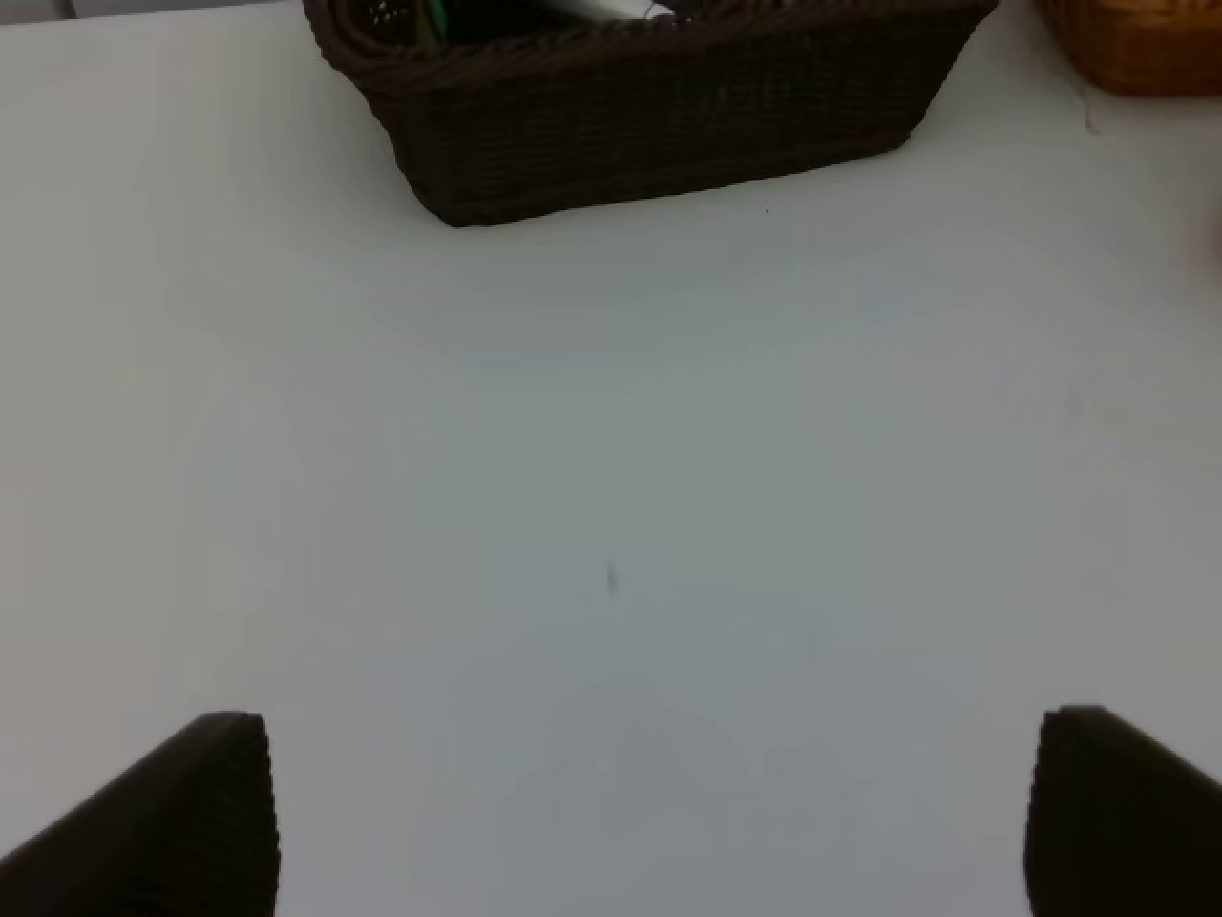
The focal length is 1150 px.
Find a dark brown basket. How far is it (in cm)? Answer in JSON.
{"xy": [718, 94], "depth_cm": 48.9}
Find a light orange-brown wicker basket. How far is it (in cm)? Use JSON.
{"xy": [1131, 46], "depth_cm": 55.3}
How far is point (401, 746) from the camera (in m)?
0.38
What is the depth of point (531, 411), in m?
0.47
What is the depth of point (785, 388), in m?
0.48
